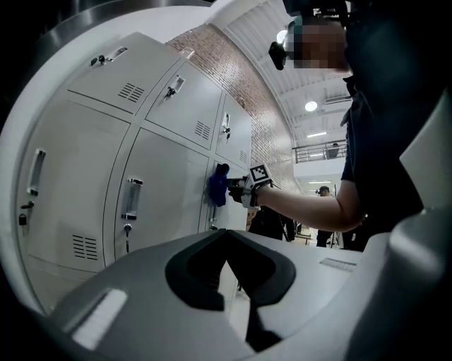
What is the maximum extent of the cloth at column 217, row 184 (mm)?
169 mm
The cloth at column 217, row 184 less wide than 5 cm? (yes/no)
no
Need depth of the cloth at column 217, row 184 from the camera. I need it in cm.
40.8 cm
